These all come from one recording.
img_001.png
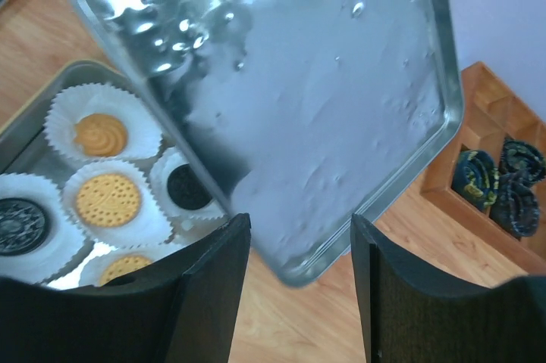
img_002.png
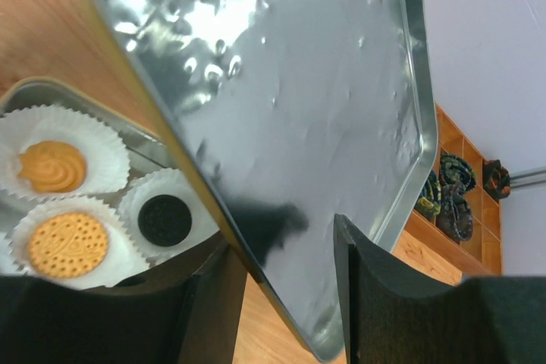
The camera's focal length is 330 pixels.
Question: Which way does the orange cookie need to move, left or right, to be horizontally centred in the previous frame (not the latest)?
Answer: right

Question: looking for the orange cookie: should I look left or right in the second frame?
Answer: left

